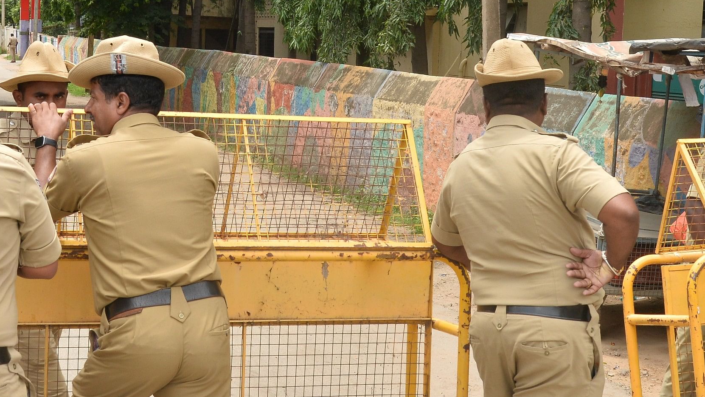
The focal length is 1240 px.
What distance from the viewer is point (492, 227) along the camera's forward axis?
4631mm

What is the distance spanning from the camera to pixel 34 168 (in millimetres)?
4781

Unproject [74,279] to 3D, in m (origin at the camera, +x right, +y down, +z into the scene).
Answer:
(-1.08, 0.32, 4.73)

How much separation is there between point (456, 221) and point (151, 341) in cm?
130

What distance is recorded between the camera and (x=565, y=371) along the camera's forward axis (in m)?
4.56

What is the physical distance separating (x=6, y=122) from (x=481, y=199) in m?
2.04

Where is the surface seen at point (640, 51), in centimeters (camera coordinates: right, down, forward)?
(262, -134, 1168)

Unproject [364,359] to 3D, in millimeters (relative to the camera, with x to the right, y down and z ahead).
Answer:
(78, 1107, 8512)

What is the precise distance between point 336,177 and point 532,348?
1.69 metres

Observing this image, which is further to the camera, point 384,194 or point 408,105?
point 408,105

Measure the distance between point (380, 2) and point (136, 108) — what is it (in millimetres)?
16561

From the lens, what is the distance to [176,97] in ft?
96.7

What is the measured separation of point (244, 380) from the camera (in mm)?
5369

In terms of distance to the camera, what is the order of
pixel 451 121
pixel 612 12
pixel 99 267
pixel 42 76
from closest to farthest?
pixel 99 267 < pixel 42 76 < pixel 451 121 < pixel 612 12

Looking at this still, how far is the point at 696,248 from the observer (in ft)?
20.2

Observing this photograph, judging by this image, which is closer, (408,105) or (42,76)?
(42,76)

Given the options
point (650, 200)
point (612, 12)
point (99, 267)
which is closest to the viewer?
point (99, 267)

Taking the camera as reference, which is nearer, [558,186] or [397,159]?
[558,186]

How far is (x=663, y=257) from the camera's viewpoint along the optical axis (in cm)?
552

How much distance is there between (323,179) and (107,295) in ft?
6.24

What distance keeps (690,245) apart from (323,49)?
56.0 ft

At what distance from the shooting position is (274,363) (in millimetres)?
8222

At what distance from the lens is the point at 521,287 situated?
460 cm
